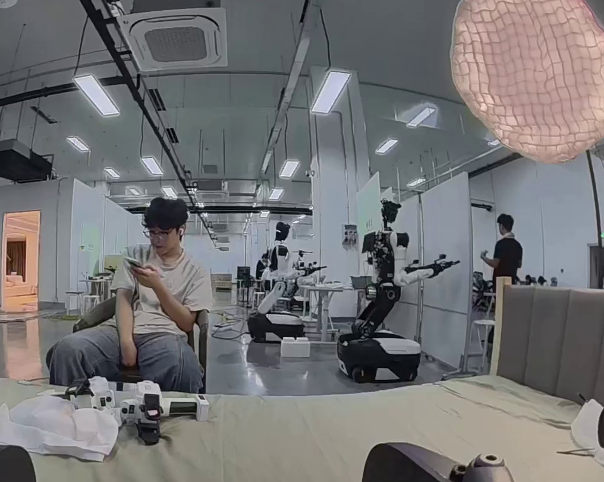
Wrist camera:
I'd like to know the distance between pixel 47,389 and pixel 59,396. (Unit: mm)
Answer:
approximately 183mm
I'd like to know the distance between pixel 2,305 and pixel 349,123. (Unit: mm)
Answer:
approximately 8204mm
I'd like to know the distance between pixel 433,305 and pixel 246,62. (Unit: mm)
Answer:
approximately 5452mm
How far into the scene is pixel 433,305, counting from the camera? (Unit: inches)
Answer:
approximately 135in
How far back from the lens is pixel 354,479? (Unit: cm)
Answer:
approximately 53cm
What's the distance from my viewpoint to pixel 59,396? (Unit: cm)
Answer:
approximately 65cm
